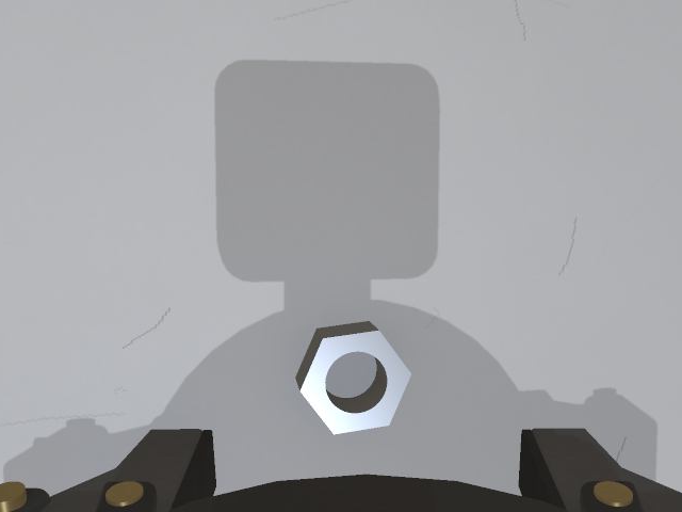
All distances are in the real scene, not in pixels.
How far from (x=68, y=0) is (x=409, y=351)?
0.08 metres

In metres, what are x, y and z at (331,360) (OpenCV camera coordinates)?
(-0.001, 0.017, 0.115)

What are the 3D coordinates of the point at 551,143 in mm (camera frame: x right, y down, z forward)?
(37, -20, 126)

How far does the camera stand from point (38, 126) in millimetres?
113

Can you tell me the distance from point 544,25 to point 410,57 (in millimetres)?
24

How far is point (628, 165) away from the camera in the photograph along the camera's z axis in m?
0.13

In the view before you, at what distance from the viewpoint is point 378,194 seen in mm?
123

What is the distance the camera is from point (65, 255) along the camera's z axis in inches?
4.55

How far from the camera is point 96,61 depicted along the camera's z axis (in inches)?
4.46

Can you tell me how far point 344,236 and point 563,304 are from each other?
4.2 cm

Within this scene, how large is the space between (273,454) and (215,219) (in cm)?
4.2

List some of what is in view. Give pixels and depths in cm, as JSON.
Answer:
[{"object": "nut", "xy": [361, 405], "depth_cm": 12.0}]

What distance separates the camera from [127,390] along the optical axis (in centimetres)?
11.9

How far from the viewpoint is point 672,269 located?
133 mm

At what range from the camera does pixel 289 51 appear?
0.12m
